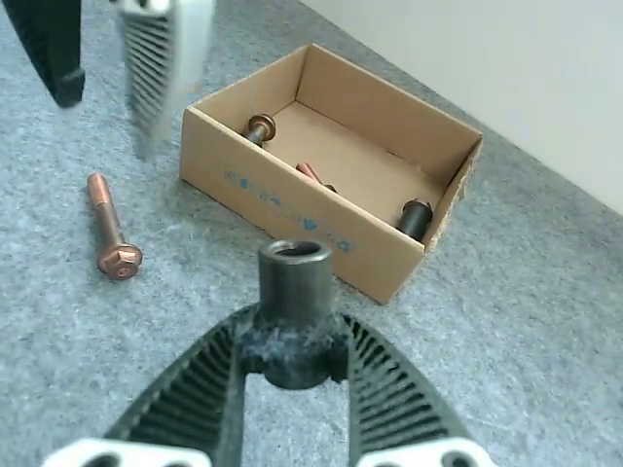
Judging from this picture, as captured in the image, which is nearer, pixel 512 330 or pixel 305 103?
pixel 512 330

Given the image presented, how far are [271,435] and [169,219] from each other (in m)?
0.133

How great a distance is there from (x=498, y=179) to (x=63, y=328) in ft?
1.140

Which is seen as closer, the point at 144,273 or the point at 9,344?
the point at 9,344

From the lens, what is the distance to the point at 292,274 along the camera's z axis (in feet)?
0.336

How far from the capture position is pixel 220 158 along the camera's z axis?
0.250m

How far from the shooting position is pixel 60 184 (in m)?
0.250

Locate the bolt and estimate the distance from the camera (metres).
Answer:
(112, 229), 0.229 metres

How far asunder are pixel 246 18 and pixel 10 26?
0.219m

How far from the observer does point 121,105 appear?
313mm

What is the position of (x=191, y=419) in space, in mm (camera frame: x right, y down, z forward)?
(-25, 35, 84)

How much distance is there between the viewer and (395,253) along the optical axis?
225 mm

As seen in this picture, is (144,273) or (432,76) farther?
(432,76)

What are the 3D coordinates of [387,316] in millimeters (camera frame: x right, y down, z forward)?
(37, 48, 253)

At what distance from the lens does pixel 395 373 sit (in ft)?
0.316

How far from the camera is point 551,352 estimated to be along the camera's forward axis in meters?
0.270

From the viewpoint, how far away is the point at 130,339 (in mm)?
202

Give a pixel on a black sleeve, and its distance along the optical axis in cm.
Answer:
(295, 282), 10.3 cm

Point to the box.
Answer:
[292,208]

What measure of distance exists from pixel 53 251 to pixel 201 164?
90mm
